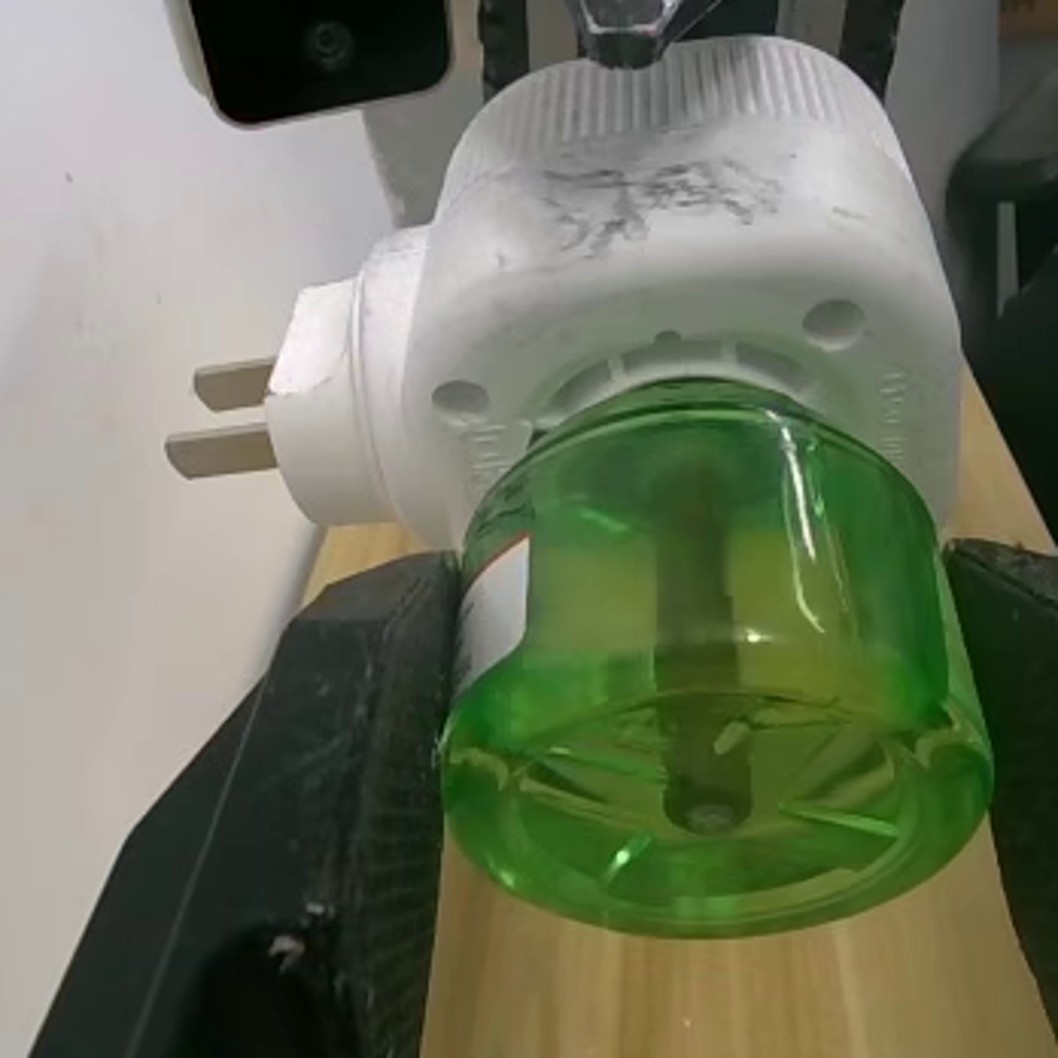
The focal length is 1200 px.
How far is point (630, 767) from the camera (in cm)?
8.2
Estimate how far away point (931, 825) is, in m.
0.084
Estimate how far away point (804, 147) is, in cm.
10.2
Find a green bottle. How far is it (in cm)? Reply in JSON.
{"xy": [715, 685], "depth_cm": 7.5}
